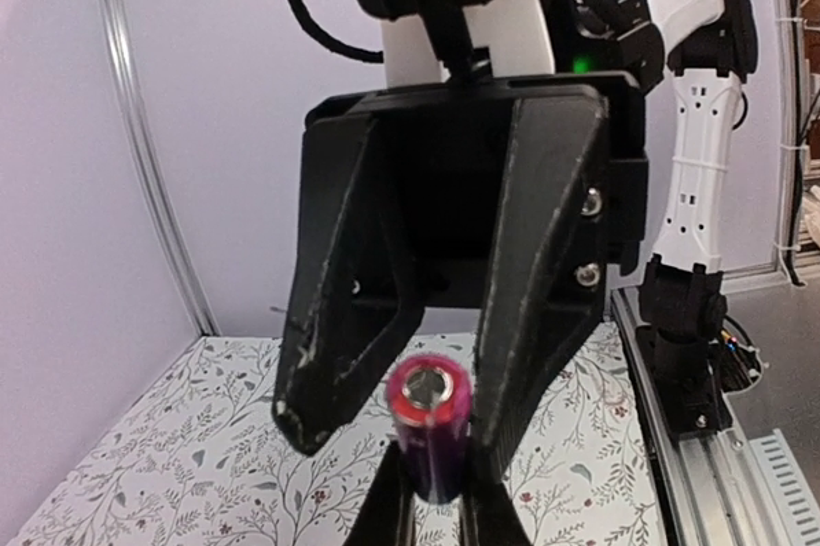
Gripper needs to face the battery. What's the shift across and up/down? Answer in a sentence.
Getting the TCP in line with the battery takes 0.1 cm left and 4.6 cm up.
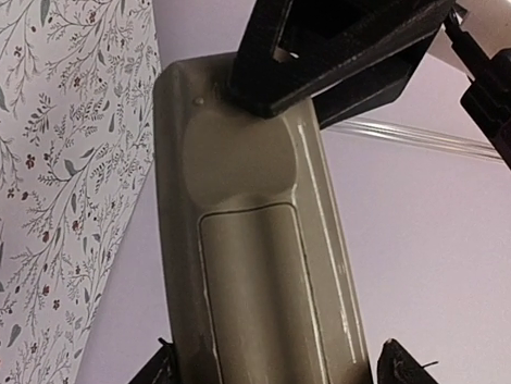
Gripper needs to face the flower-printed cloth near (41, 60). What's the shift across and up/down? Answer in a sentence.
Getting the TCP in line with the flower-printed cloth takes 25.7 cm left and 5.0 cm up.
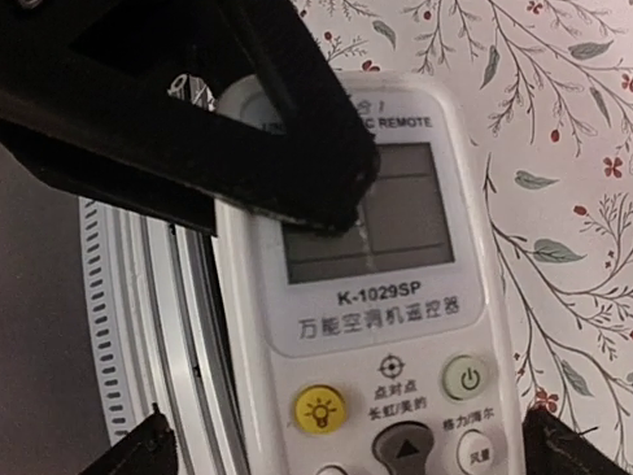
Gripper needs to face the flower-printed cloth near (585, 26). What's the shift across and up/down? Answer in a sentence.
Getting the TCP in line with the flower-printed cloth takes 17.1 cm right and 9.4 cm up.
